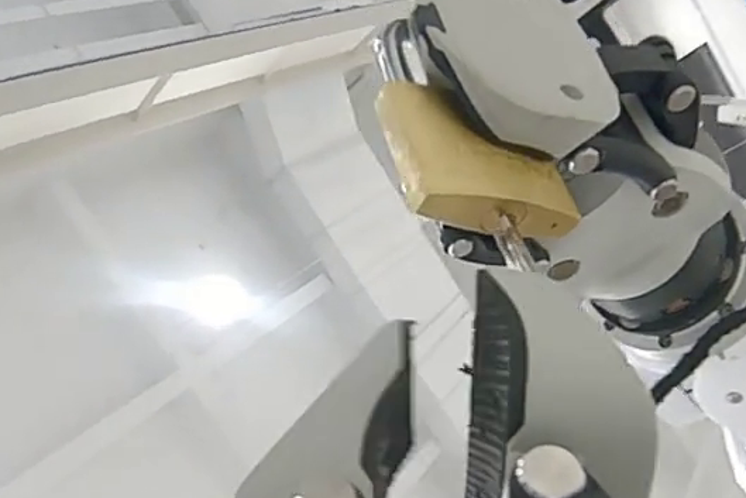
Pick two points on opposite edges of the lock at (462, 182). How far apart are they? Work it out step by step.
Actual span ≈ 2.2 cm
Opposite edges: (437, 224), (487, 142)
Span in pixels = √((487 − 437)² + (224 − 142)²) = 96 px
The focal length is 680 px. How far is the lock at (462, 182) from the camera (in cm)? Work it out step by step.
Distance = focal length × actual span / span in pixels = 680 × 2.2 / 96 = 15.6 cm
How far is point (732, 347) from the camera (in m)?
0.278
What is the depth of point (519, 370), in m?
0.103
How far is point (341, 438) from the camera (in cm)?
10.0
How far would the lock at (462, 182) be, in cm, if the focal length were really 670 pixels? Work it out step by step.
Distance = focal length × actual span / span in pixels = 670 × 2.2 / 96 = 15.4 cm
